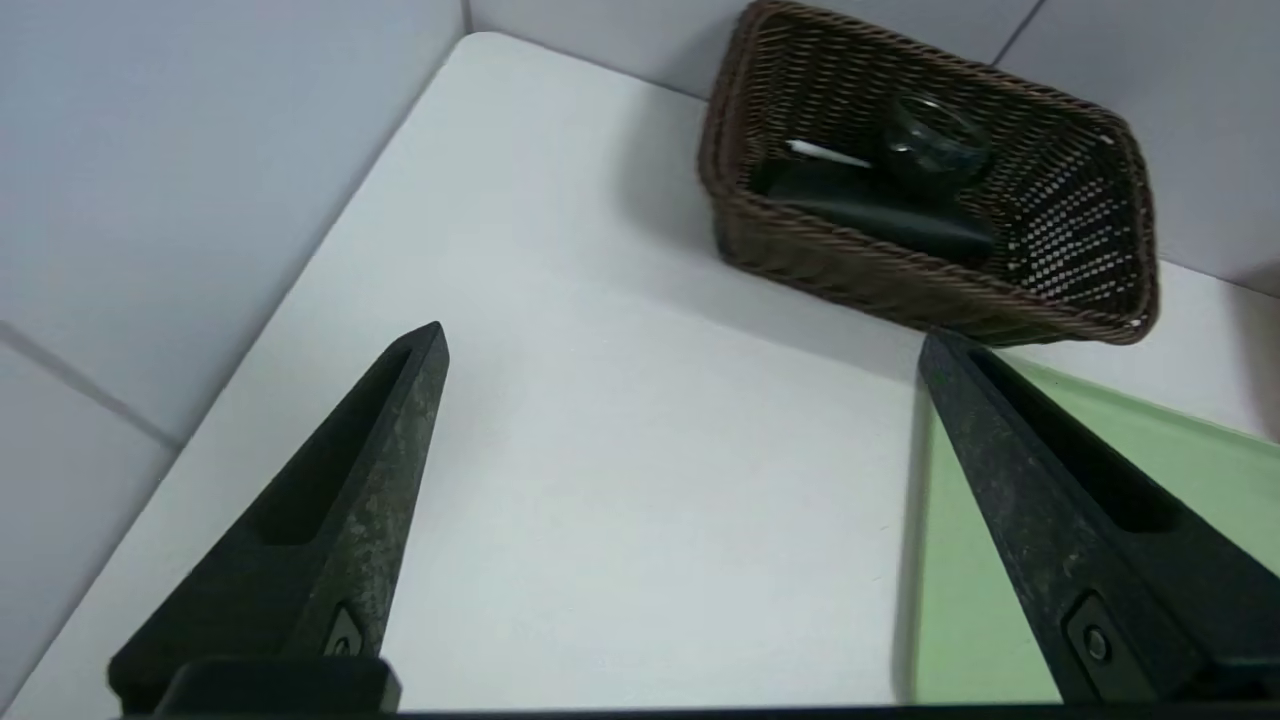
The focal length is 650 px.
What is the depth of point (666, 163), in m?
0.52
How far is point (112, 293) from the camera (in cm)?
28.5
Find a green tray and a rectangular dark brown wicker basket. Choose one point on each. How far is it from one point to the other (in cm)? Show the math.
Green tray: at (1215, 466), depth ≈ 46.0 cm
Rectangular dark brown wicker basket: at (815, 71), depth ≈ 47.7 cm
Offset in the image plane ≈ 40.7 cm
Depth offset = 47.7 − 46.0 = 1.7 cm
Total distance = √(offset in the image plane² + depth offset²) = √(40.7² + 1.7²) = 40.7 cm
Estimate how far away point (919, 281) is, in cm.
37.8
